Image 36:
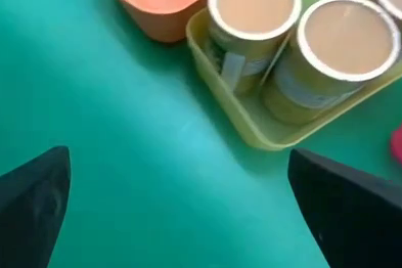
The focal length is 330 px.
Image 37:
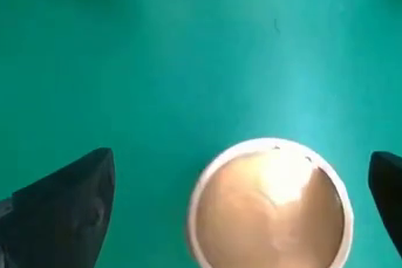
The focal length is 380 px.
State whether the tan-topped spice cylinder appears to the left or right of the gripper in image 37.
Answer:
right
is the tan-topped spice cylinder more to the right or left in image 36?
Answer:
right
